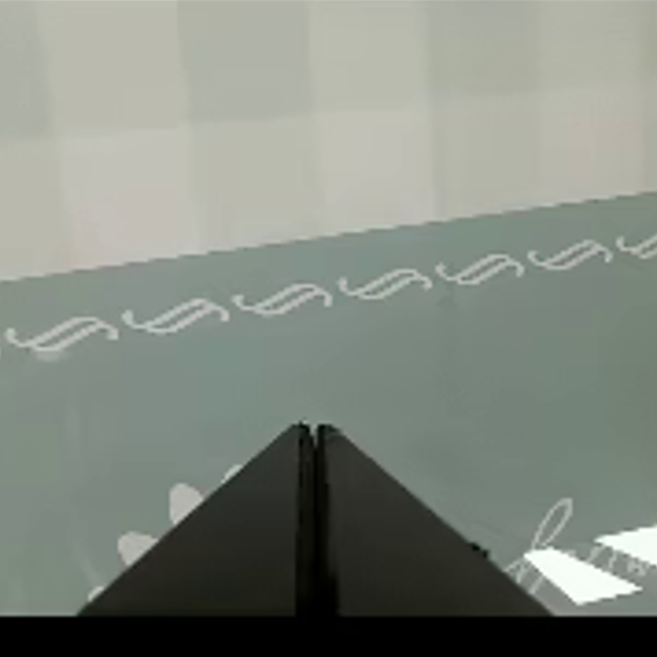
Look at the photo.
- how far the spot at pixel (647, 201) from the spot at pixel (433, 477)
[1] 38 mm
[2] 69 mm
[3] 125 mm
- [3] 125 mm
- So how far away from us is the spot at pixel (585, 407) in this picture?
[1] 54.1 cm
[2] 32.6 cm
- [2] 32.6 cm
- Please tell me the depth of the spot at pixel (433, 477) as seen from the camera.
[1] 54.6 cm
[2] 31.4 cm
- [2] 31.4 cm
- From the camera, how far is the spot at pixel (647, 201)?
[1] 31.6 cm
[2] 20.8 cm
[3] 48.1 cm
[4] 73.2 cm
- [1] 31.6 cm
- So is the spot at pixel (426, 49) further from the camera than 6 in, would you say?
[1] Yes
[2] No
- [1] Yes
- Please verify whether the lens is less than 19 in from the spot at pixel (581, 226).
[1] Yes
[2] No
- [1] Yes
